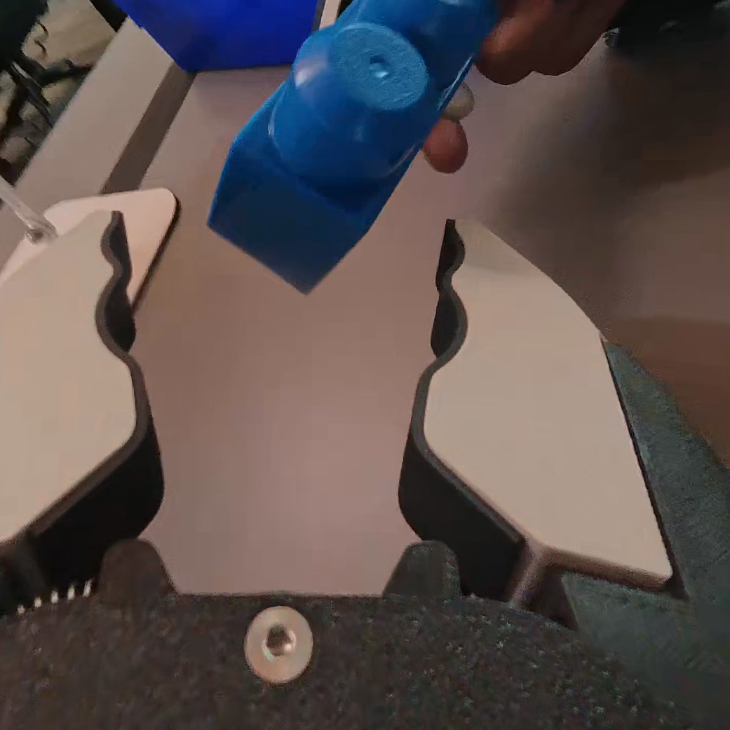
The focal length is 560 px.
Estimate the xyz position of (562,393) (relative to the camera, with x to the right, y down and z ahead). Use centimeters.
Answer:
(2.7, 0.3, 8.7)

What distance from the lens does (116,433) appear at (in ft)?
0.235

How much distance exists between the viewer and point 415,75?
0.310ft

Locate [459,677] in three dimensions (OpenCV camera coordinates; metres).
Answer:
(0.007, 0.025, 0.055)

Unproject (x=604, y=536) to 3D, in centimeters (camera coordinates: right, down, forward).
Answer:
(2.5, 1.7, 7.1)

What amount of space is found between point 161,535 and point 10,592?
20.6cm

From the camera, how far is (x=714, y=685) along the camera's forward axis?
6.2 centimetres

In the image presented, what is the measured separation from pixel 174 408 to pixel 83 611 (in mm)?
240

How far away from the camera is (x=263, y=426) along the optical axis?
0.257 m

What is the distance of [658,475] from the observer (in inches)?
3.09

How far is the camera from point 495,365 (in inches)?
3.52

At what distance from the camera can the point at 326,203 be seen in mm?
104

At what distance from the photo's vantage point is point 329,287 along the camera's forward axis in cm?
27.5

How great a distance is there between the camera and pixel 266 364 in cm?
27.0
